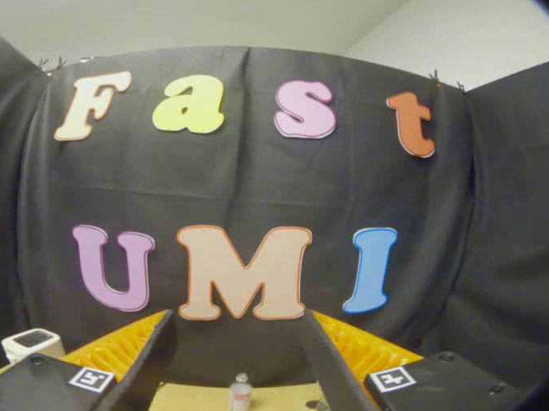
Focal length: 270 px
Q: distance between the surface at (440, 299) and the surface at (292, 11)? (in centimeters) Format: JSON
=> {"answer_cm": 240.2}
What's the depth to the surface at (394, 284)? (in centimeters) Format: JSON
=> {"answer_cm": 78.9}
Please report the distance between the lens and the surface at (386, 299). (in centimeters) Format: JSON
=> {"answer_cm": 78.0}
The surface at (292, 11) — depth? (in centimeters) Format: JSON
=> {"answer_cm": 159.4}
